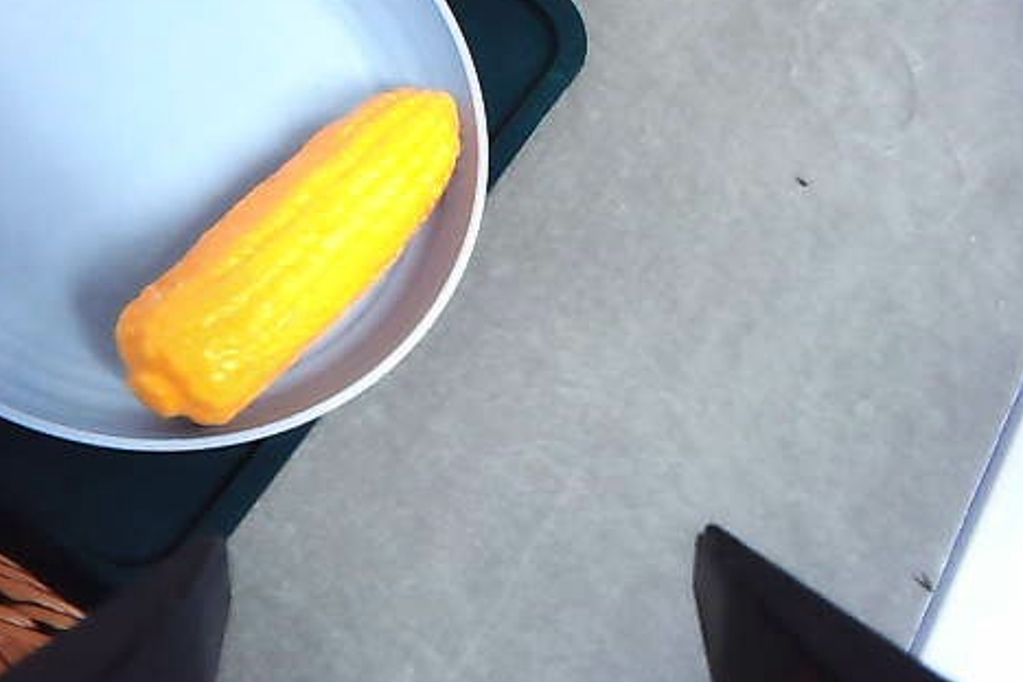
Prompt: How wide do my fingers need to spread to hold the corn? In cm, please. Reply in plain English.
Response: It's about 4.4 centimeters across.

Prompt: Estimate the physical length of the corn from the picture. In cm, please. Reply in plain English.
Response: My estimate is 13.2 centimeters.

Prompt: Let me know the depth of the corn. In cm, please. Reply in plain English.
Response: Roughly 28.3 centimeters.

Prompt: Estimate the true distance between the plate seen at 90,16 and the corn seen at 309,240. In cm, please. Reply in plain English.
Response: About 11.6 centimeters.

